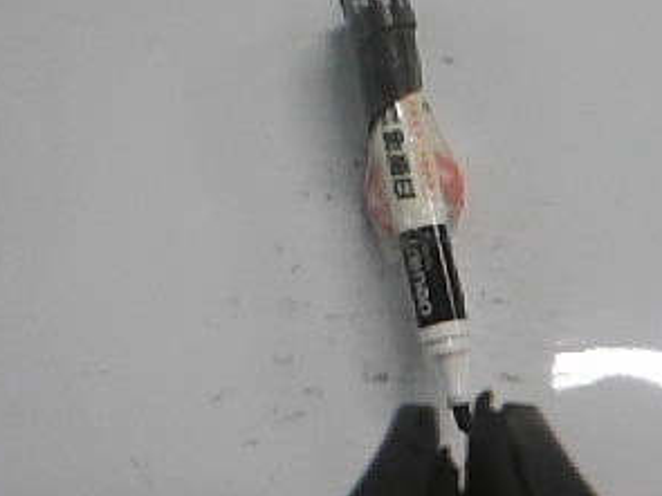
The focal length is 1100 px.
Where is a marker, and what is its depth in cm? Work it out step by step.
Location: (414, 171)
Edge pixels: (369, 203), (463, 190)
Size in pixels = √((463 − 369)² + (203 − 190)²) = 95 px
True size ≈ 2.8 cm
Depth = focal length × true size ÷ size in pixels = 1100 × 2.8 ÷ 95 = 32.4 cm
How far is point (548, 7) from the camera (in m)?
0.35
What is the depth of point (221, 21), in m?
0.35
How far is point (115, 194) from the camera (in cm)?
34.1
